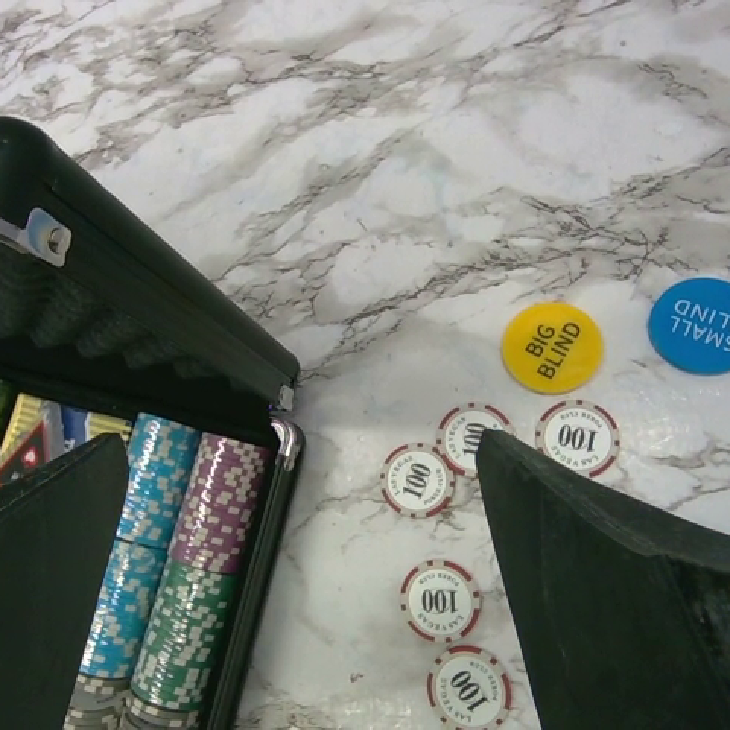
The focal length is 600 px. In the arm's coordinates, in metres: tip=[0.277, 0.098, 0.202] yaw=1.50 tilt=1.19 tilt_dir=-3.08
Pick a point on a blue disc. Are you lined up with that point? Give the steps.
Blue disc: at (704, 323)
Spot straight below the gripper: (420, 502)
Error right in the image: about 0.149 m
Error up in the image: about 0.083 m
Image right, in the arm's axes = (cos(yaw), sin(yaw)) = (cos(1.50), sin(1.50)) = (0.071, 0.997)
Image up, in the arm's axes = (-sin(yaw), cos(yaw)) = (-0.997, 0.071)
Move = error right * image right + error up * image up = 0.149 * (0.071, 0.997) + 0.083 * (-0.997, 0.071) = (-0.072, 0.154) m
Goal = tip + move = (0.277, 0.098) + (-0.072, 0.154) = (0.205, 0.252) m
Length of the move = sqrt((-0.072)^2 + 0.154^2) = 0.170 m
Lined up (within 0.02 m)? 0.170 >= 0.02, so no
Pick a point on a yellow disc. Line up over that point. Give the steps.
Yellow disc: at (552, 341)
Spot straight below the gripper: (420, 502)
Error right in the image: about 0.076 m
Error up in the image: about 0.082 m
Image right, in the arm's axes = (cos(yaw), sin(yaw)) = (cos(1.50), sin(1.50)) = (0.071, 0.997)
Image up, in the arm's axes = (-sin(yaw), cos(yaw)) = (-0.997, 0.071)
Move = error right * image right + error up * image up = 0.076 * (0.071, 0.997) + 0.082 * (-0.997, 0.071) = (-0.076, 0.082) m
Goal = tip + move = (0.277, 0.098) + (-0.076, 0.082) = (0.201, 0.180) m
Length of the move = sqrt((-0.076)^2 + 0.082^2) = 0.112 m
Already lined up (within 0.02 m)? 0.112 >= 0.02, so no
